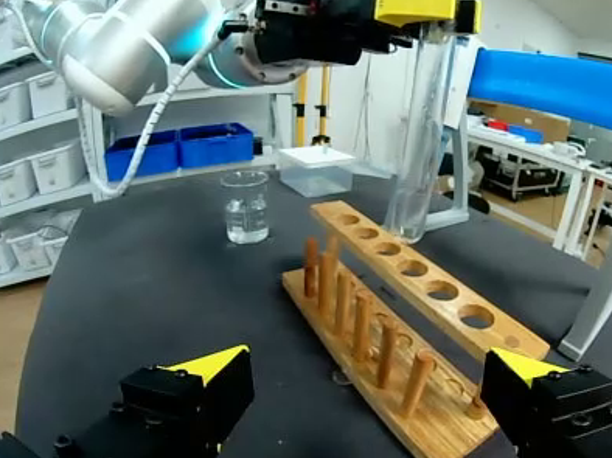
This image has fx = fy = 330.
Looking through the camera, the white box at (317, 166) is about 22 inches away.
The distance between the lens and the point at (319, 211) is 12 inches.
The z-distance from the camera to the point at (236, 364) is 4 inches.
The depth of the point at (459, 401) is 7 inches.
